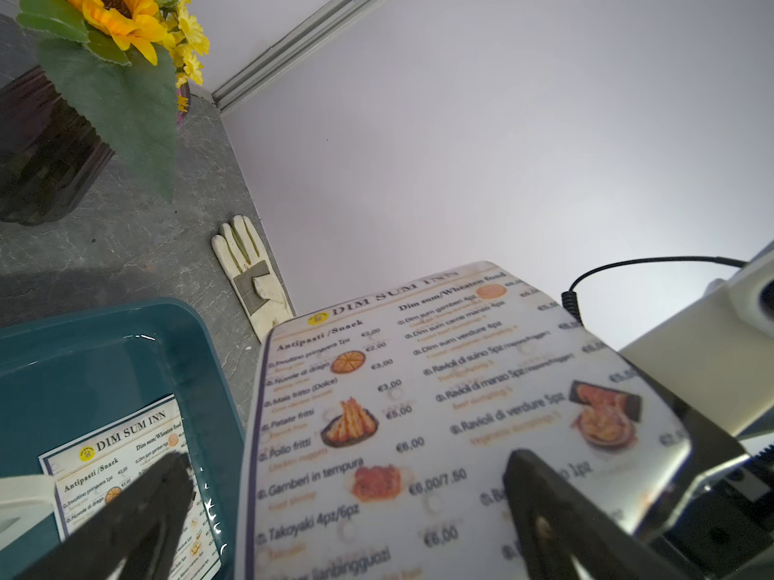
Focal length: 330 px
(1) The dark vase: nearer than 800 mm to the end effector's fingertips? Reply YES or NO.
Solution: YES
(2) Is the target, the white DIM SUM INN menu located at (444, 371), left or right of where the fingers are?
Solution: Right
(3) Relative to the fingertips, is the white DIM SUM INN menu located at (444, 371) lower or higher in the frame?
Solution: Higher
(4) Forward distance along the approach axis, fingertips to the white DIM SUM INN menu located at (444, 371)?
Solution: ~40 mm
